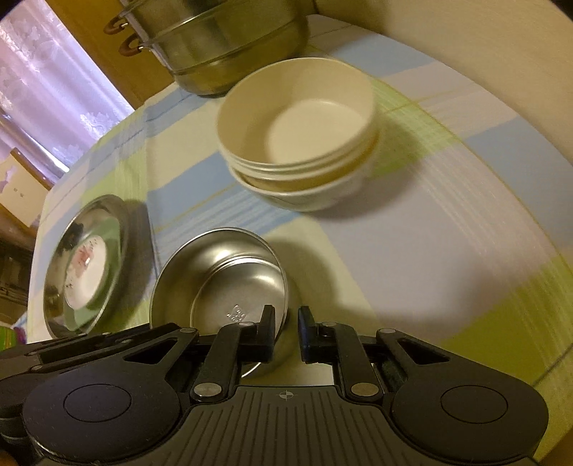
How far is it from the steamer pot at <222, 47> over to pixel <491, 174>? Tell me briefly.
They're about 36 cm apart.

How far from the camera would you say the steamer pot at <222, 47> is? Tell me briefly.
28 cm, roughly.

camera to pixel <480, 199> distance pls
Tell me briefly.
Looks like 19 cm.

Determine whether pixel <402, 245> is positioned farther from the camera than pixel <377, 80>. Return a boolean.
false

